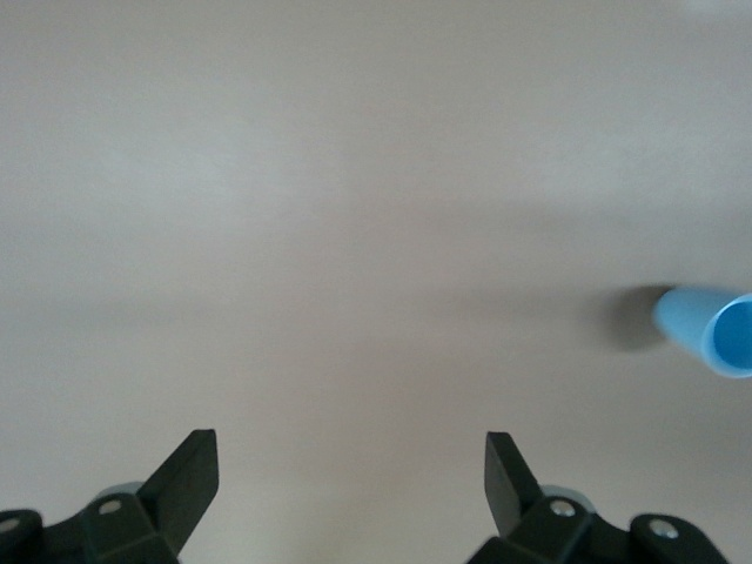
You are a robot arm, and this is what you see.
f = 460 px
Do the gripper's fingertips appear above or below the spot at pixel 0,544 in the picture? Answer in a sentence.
The gripper's fingertips appear above the spot at pixel 0,544 in the picture.
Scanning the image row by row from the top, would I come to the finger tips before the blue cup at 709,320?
No.
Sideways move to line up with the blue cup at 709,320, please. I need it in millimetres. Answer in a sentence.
Lining my fingers up with the blue cup at 709,320 takes a sideways move of 329 millimeters to the right.
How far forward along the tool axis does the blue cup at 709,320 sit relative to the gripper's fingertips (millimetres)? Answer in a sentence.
For the fingertips to be even with the blue cup at 709,320, the arm must advance 275 millimeters.
